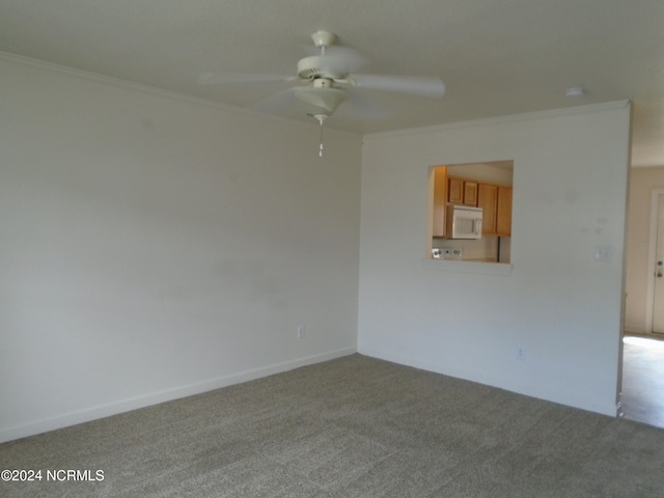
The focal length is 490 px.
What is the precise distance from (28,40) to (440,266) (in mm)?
3699

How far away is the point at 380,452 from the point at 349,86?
219 cm

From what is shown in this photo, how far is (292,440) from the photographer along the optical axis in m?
3.19

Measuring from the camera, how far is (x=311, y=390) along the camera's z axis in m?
4.16

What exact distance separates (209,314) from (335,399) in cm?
127

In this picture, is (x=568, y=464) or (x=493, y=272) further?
(x=493, y=272)

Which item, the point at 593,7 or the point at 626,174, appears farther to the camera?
the point at 626,174

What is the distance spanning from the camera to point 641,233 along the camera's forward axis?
684 centimetres

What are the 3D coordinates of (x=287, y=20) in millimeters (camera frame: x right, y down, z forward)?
(-216, -1121, 2379)

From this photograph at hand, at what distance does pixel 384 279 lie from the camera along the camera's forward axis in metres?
5.24

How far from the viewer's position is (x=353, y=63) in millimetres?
2660

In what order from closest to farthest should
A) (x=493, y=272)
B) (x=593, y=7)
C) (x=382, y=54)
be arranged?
(x=593, y=7)
(x=382, y=54)
(x=493, y=272)

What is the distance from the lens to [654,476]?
2.84 meters

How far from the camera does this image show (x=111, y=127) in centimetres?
347

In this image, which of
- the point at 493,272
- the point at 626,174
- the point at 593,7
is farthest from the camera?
the point at 493,272

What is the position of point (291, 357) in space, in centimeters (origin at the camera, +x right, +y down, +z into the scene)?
(-40, 107, 477)

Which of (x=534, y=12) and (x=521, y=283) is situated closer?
(x=534, y=12)

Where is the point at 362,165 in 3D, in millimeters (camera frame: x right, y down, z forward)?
(340, -929, 5398)

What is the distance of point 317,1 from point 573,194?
2764 millimetres

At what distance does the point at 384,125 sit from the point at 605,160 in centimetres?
196

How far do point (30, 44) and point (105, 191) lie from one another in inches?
40.2

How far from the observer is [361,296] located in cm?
543

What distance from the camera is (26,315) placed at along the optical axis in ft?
10.2
